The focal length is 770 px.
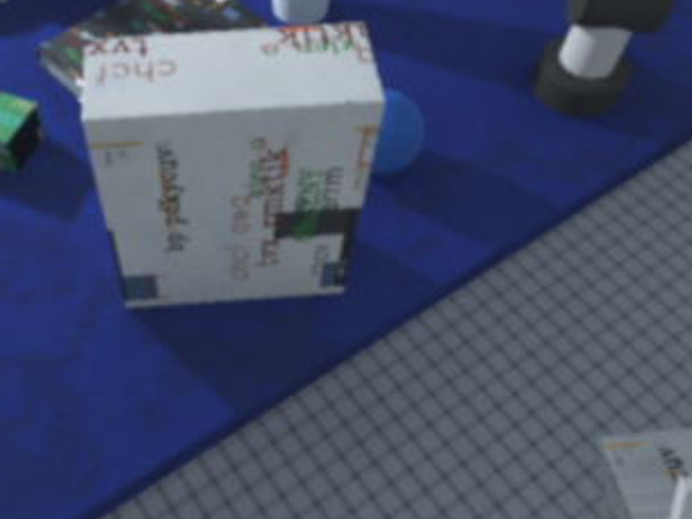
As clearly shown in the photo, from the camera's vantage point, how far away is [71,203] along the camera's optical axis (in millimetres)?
585

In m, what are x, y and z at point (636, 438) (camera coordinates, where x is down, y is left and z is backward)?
(0.090, -0.145, -0.431)

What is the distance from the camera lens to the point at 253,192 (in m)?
0.453

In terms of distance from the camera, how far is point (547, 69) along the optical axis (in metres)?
0.677

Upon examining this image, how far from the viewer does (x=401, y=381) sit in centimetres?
134.8

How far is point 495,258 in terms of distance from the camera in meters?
0.617

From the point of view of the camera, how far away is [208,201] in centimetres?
45.3

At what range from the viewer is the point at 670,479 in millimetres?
408

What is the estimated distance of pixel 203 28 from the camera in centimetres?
67.9

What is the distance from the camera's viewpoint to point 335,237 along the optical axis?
1.671ft
